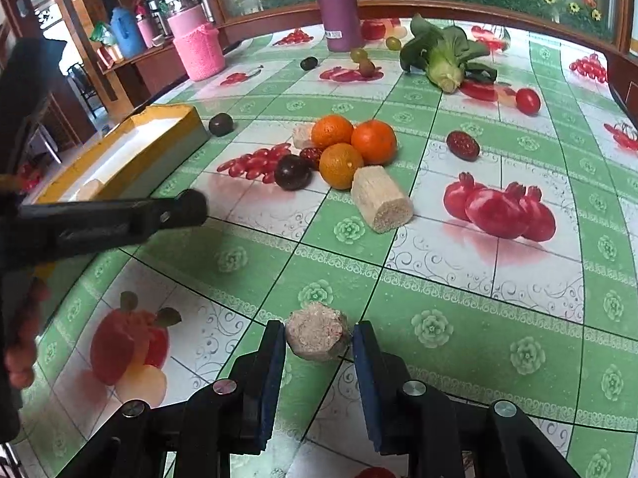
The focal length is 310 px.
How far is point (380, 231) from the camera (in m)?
0.192
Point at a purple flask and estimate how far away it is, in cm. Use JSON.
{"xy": [343, 20], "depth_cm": 38.5}
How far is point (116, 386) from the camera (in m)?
0.158
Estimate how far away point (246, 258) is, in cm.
20.2
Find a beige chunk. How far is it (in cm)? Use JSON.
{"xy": [377, 195], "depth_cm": 17.7}
